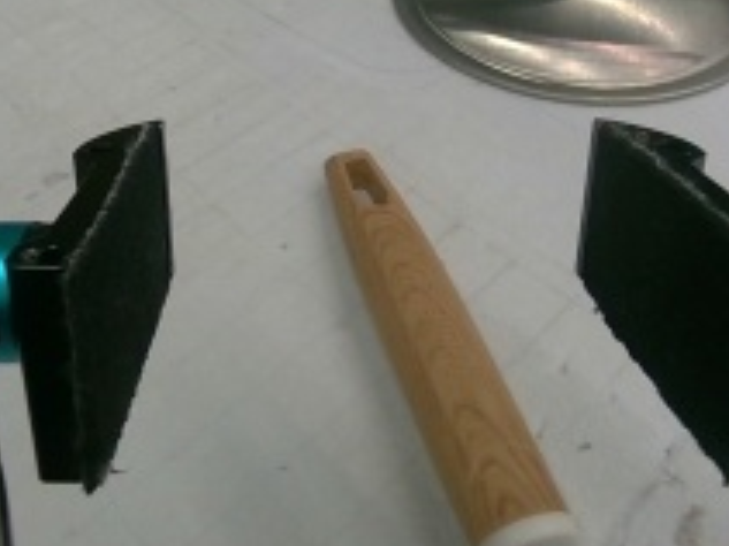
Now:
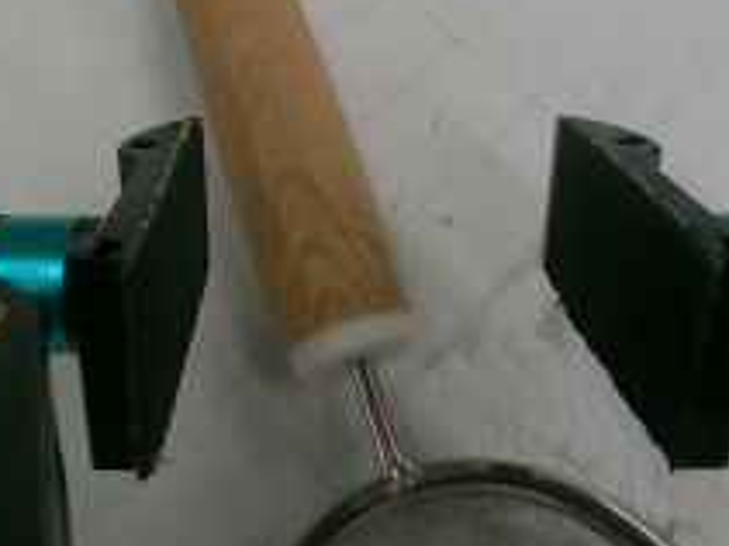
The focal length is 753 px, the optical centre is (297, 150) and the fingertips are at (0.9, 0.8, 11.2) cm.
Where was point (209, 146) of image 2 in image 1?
[393, 387]
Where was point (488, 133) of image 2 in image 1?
[609, 373]
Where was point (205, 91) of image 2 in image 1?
[389, 346]
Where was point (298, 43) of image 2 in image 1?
[455, 308]
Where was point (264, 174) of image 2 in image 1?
[444, 407]
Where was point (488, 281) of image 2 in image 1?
[626, 497]
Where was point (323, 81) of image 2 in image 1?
[477, 336]
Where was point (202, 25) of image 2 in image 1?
[383, 298]
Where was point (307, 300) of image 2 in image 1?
[489, 503]
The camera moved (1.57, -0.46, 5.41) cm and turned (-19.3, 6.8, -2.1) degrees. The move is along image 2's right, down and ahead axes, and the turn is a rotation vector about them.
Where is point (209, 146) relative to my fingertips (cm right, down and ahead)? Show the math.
In image 1: (393, 387)
Lens distortion: small
Without the rotation = (393, 387) rotated by (19.3, -6.8, 2.1) degrees = (296, 127)
Parallax in x = 296 - 209 = 87 px
Pixels from centre = 296 - 297 = -1 px
Depth = (focal length × move right - pixels from centre × move ahead) / parallax = (753 × 1.57 - (-1) × 5.41) / 87 = (1182.21 - (-5.41)) / 87 = 1187.62 / 87 = 13.7 cm
Right of the camera = (x - centre x) × depth / focal length = (209 - 297) × 13.7 / 753 = -1.6 cm
Down from the camera = (y - centre y) × depth / focal length = (146 - 150) × 13.7 / 753 = -0.1 cm
Offset = (right, down, depth) - fingertips = (-1.6, -0.1, 13.7) - (0.9, 0.8, 11.2) = (-2.5, -0.9, 2.5) cm
Would the fingertips close on that exact spot? no
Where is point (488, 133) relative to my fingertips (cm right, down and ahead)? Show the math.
In image 1: (609, 373)
Lens distortion: small, but the parallax is too slight for a reliable depth
Estimated depth ≈ 14.4 cm
Right of the camera = (x - centre x) × depth / focal length = (488 - 297) × 14.4 / 753 = 3.7 cm
Down from the camera = (y - centre y) × depth / focal length = (133 - 150) × 14.4 / 753 = -0.3 cm
Offset = (right, down, depth) - fingertips = (3.7, -0.3, 14.4) - (0.9, 0.8, 11.2) = (2.8, -1.1, 3.2) cm
Would the fingertips close on that exact spot? no
